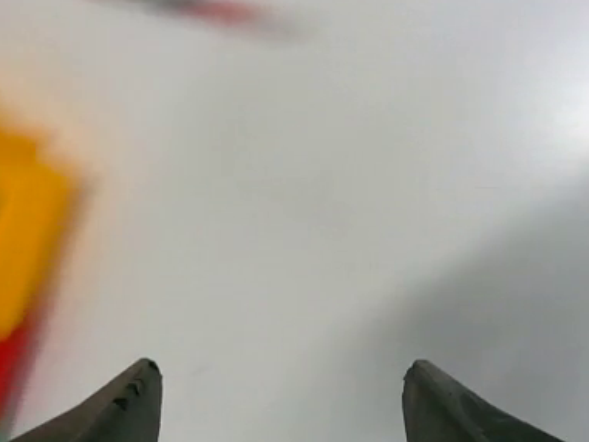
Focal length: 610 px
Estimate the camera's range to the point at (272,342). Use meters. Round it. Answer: I'd estimate 0.33 meters.
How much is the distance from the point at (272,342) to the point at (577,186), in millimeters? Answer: About 172 millimeters apart.
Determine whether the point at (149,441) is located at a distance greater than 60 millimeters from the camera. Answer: Yes
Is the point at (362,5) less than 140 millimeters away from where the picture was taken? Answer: No
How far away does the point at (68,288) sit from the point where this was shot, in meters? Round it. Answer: The point at (68,288) sits about 0.41 meters away.
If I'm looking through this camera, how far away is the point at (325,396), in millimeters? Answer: 319 millimeters or so.
